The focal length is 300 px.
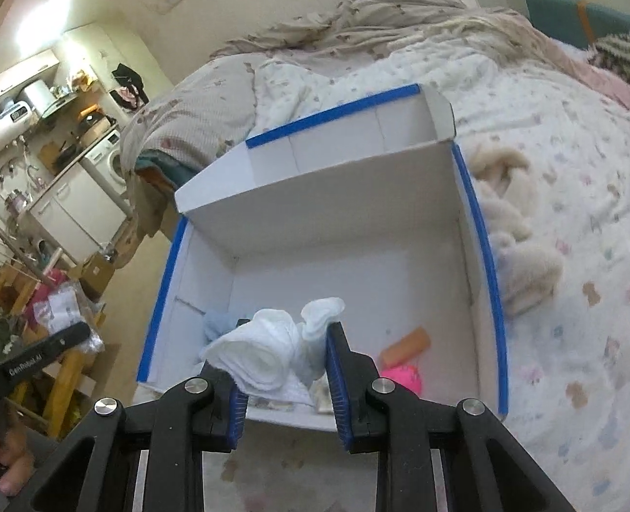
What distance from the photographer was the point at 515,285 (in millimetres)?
248

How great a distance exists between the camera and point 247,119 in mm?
808

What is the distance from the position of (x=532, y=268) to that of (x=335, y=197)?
222 mm

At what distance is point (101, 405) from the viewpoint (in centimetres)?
5.9

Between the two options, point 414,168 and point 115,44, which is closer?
point 414,168

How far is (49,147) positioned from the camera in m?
2.017

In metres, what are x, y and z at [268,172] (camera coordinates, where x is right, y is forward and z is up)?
(-0.087, 0.545, 0.157)

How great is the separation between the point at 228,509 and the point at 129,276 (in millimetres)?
1941

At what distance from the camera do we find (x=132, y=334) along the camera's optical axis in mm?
1339

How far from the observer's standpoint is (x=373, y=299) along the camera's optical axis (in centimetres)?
33.2

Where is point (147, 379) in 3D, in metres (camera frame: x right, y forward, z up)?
(-0.179, 0.270, -0.136)

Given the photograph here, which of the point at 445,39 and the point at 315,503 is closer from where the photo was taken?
the point at 315,503

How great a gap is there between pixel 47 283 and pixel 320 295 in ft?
4.943

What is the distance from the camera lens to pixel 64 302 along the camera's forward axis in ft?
0.680

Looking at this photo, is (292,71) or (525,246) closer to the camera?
(525,246)

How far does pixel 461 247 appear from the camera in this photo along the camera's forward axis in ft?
1.022

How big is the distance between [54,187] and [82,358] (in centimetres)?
164.9

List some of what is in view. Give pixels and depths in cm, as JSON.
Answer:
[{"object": "blue-edged box", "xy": [495, 301], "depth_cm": 16.7}]
